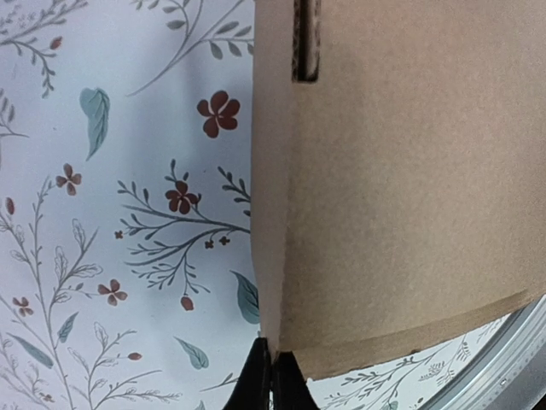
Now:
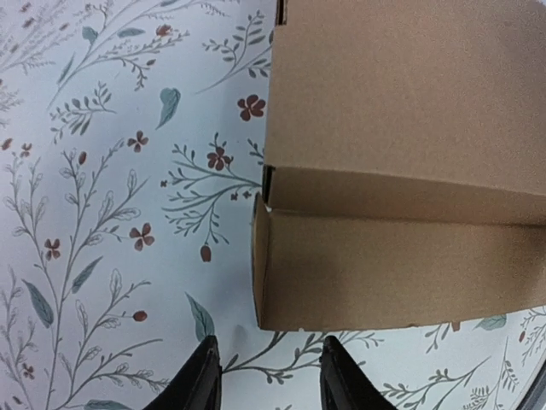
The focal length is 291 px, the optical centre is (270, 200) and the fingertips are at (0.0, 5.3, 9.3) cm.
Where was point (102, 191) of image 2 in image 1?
[49, 247]
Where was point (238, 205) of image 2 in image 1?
[215, 253]
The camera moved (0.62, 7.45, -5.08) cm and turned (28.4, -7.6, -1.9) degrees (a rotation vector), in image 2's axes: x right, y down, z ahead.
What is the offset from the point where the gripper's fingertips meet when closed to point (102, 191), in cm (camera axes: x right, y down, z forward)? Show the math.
Match in image 1: (49, 247)
Lens distortion: large, but it has little effect on this depth
Without the rotation = (49, 247) rotated by (-28.4, 7.6, 1.9) degrees = (61, 401)
Disparity in y = 401 − 191 = 210 px
Pixels from centre = 401 − 200 = 201 px
Depth = (focal length × move down − pixels from centre × move ahead) ÷ disparity = (291 × 7.45 − 201 × (-5.08)) ÷ 210 = (2167.95 − (-1021.08)) ÷ 210 = 3189.03 ÷ 210 = 15.2 cm
Right of the camera ≈ -9.9 cm
Down from the camera ≈ -0.5 cm
From the fingertips = (right, down, depth) − fingertips = (-9.9, -0.5, 15.2) − (0.0, 5.3, 9.3) = (-9.9, -5.8, 5.9) cm
If I closed now, would that point be between the fingertips? no
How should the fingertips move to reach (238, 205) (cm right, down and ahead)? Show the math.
Match in image 1: (215, 253)
Lens distortion: small
Without the rotation = (215, 253) rotated by (-28.4, 7.6, 1.9) degrees = (241, 428)
Disparity in y = 428 − 205 = 223 px
Pixels from centre = 428 − 200 = 228 px
Depth = (focal length × move down − pixels from centre × move ahead) ÷ disparity = (291 × 7.45 − 228 × (-5.08)) ÷ 223 = (2167.95 − (-1158.24)) ÷ 223 = 3326.19 ÷ 223 = 14.9 cm
Right of the camera = (x − centre x) × depth ÷ focal length = (238 − 270) × 14.9 ÷ 291 = -1.6 cm
Down from the camera = (y − centre y) × depth ÷ focal length = (205 − 200) × 14.9 ÷ 291 = 0.3 cm
From the fingertips = (right, down, depth) − fingertips = (-1.6, 0.3, 14.9) − (0.0, 5.3, 9.3) = (-1.6, -5.0, 5.6) cm
If I closed now, would that point be between the fingertips? no
